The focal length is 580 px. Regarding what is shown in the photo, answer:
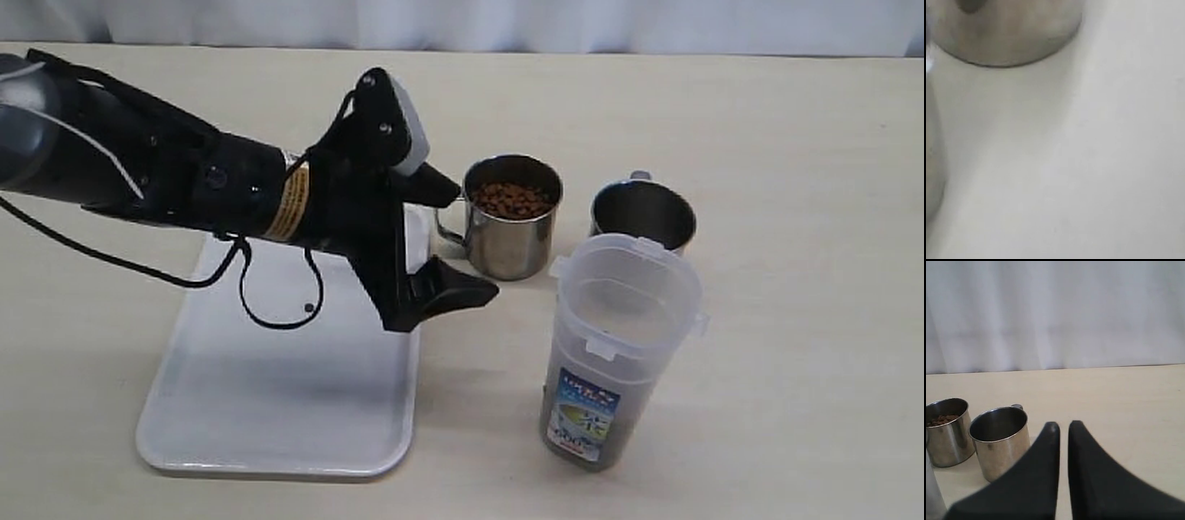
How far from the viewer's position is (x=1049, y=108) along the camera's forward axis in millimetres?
230

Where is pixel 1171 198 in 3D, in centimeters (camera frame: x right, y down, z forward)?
(2.2, 1.3, 11.4)

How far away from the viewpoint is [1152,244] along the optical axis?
0.119 meters

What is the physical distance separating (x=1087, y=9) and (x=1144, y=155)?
7.6cm

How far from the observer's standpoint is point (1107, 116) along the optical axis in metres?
0.230

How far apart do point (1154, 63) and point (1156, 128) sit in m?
0.032

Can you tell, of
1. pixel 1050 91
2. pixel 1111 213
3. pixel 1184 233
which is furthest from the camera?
pixel 1050 91

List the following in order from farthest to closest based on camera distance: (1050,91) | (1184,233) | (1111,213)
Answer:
(1050,91) → (1111,213) → (1184,233)

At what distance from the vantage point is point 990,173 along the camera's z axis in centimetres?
21.4

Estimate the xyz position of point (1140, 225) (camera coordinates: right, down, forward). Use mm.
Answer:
(29, 33, 207)

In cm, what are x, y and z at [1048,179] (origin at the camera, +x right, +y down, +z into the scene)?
(-0.3, 1.8, 21.4)

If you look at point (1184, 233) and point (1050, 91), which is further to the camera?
point (1050, 91)

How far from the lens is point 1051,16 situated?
22.3 cm

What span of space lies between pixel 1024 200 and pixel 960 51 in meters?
0.068

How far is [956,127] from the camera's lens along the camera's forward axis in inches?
8.79

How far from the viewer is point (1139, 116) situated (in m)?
0.230

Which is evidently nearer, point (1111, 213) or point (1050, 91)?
point (1111, 213)

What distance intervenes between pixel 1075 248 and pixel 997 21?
8.7 cm

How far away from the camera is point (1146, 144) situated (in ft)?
0.735

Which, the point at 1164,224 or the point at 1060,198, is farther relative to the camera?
the point at 1060,198

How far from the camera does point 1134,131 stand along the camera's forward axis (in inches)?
8.93

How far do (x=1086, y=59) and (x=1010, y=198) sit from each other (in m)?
0.070

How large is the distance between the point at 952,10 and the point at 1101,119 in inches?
2.80
